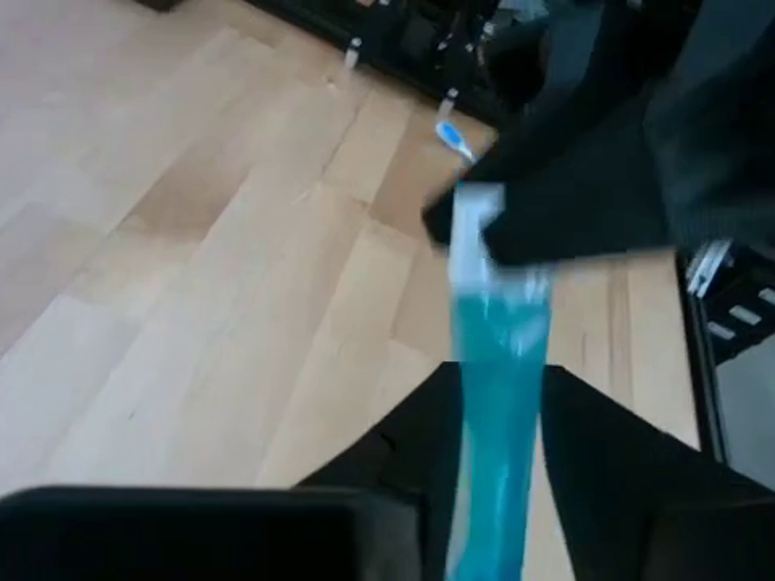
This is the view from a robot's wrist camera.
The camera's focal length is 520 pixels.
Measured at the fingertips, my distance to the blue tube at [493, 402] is 0.4 centimeters.
